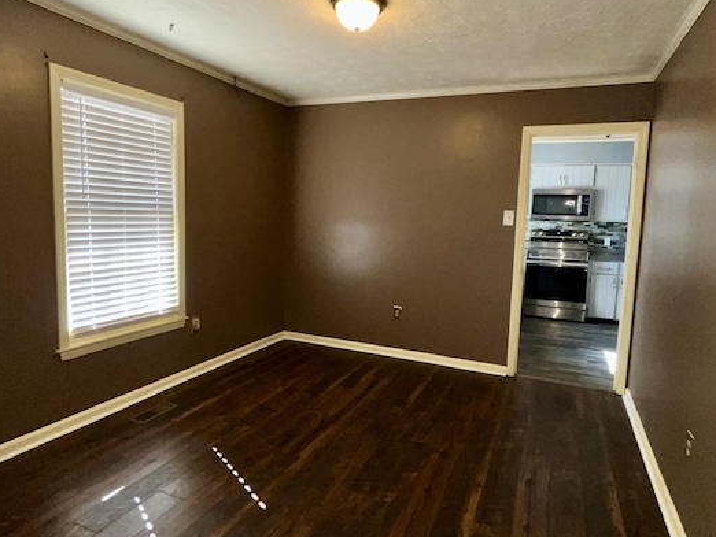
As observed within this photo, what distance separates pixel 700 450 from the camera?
65.8 inches

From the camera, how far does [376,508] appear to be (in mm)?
2059

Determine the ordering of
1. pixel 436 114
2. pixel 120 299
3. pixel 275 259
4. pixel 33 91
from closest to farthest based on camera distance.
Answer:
pixel 33 91 → pixel 120 299 → pixel 436 114 → pixel 275 259

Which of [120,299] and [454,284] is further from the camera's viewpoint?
[454,284]

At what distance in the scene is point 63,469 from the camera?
2.35 m

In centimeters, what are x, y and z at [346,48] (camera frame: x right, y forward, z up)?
(-7, 287, 147)

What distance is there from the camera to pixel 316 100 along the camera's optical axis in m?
4.25

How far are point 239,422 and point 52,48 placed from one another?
2418 millimetres

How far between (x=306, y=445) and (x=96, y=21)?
2.78m

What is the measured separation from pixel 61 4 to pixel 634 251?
401 centimetres

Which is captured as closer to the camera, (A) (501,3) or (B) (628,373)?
(A) (501,3)

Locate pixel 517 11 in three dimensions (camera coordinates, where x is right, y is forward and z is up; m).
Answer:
(0.85, 2.22, 1.36)

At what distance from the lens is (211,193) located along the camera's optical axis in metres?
3.58

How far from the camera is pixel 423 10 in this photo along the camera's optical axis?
226cm

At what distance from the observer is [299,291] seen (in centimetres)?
460

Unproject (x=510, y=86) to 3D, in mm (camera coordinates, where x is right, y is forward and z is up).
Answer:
(1259, 3470, 1494)

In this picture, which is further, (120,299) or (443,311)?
(443,311)

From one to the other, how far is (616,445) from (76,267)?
3.42 metres

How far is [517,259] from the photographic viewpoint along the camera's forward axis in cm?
362

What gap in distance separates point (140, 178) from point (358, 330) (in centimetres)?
235

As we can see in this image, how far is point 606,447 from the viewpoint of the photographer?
102 inches

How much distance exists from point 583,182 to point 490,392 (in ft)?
11.9

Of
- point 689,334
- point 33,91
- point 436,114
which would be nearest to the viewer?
point 689,334
